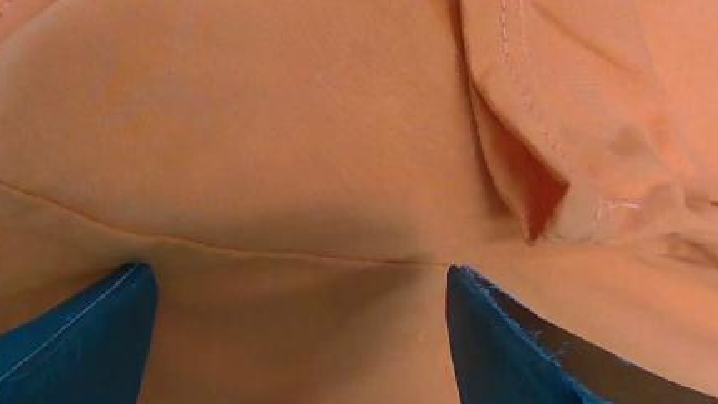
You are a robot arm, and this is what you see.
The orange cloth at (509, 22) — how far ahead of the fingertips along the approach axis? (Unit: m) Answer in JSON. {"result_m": 0.053}
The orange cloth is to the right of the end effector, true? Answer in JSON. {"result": true}
